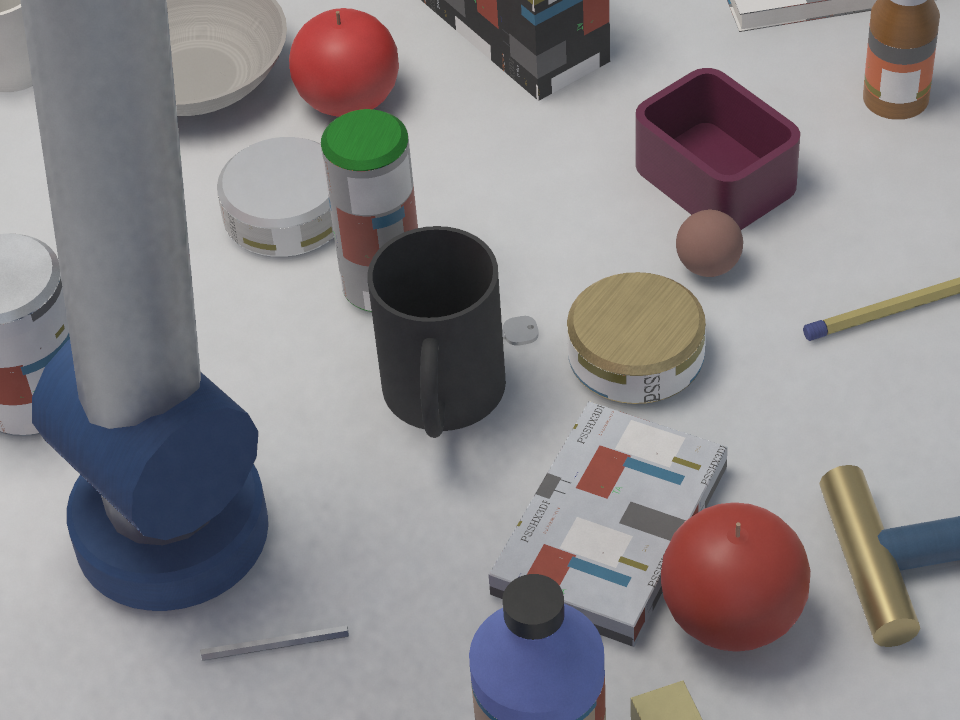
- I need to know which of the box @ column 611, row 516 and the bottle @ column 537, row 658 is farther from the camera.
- The box, I'd say.
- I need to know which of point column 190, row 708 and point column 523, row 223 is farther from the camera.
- Point column 523, row 223, I'd say.
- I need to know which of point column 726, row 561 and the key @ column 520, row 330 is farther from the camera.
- The key @ column 520, row 330, I'd say.
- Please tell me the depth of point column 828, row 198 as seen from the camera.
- Depth: 1.49 m.
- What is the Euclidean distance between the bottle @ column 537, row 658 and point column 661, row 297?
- roughly 0.35 m
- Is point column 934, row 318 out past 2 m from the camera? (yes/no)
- no
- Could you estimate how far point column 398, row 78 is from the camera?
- Approximately 1.59 m.
